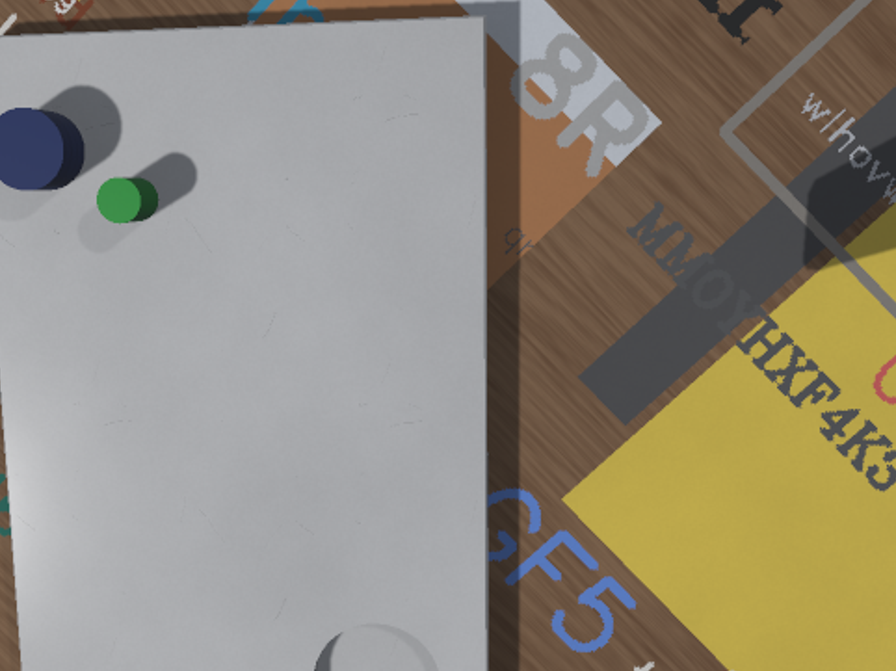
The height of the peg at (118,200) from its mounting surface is 1.3 cm.
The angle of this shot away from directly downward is 8 deg.
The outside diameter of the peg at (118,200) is 1.0 cm.
